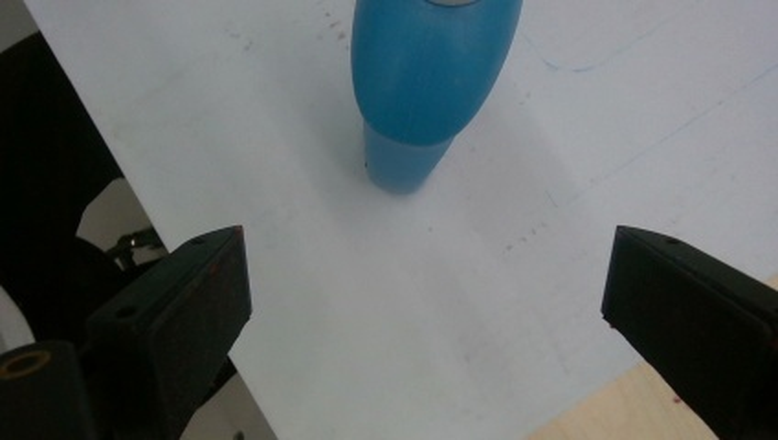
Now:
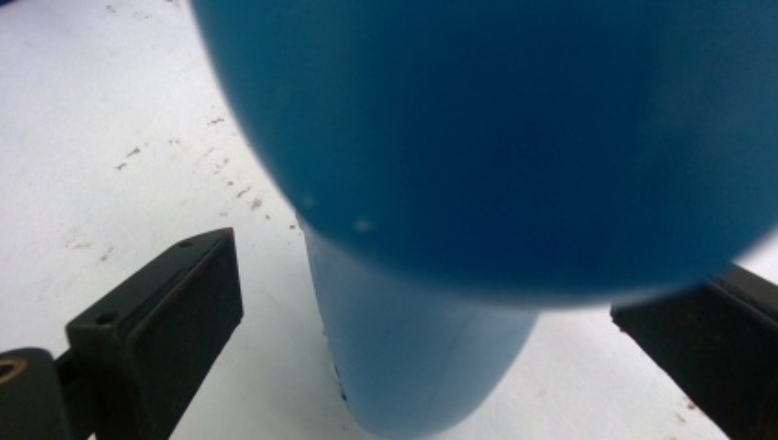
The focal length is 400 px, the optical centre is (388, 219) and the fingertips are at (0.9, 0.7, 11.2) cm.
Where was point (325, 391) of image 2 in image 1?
[356, 160]
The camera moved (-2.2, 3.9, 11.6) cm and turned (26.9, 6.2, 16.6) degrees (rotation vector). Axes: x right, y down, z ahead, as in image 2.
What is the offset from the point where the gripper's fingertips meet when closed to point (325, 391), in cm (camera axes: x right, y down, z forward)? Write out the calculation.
Same point in image 1: (356, 160)
Lens distortion: small, but the parallax is too slight for a reliable depth
Estimated depth: about 15.0 cm
Right of the camera = (x - centre x) * depth / focal length = (325 - 388) * 15.0 / 400 = -2.4 cm
Down from the camera = (y - centre y) * depth / focal length = (391 - 219) * 15.0 / 400 = 6.5 cm
From the fingertips = (right, down, depth) - fingertips = (-2.4, 6.5, 15.0) - (0.9, 0.7, 11.2) = (-3.3, 5.8, 3.8) cm
Between the fingers? no
